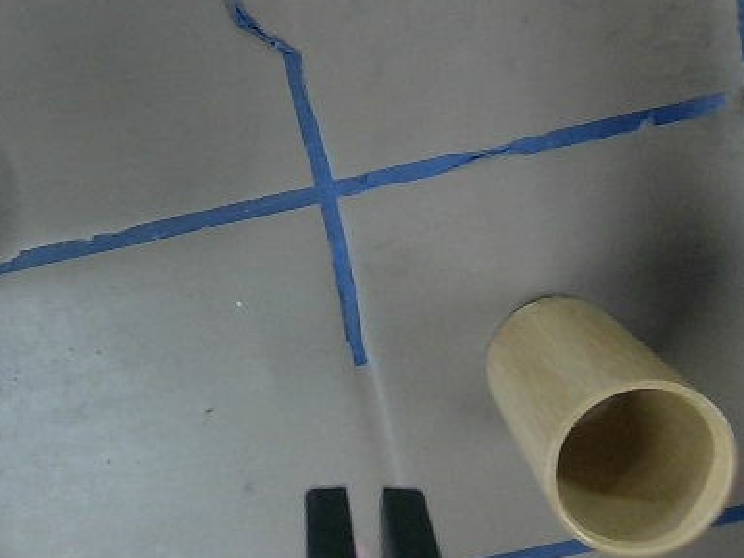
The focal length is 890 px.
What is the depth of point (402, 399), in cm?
50.8
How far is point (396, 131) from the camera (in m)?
0.480
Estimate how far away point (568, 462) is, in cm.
45.8
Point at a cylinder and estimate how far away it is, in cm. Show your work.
Pixel: (629, 453)
Endpoints: (493, 341), (708, 524)
Size in the image = √((708 − 493)² + (524 − 341)²) = 282 px
True size ≈ 14.1 cm
Depth = focal length × true size ÷ size in the image = 890 × 14.1 ÷ 282 = 44.5 cm
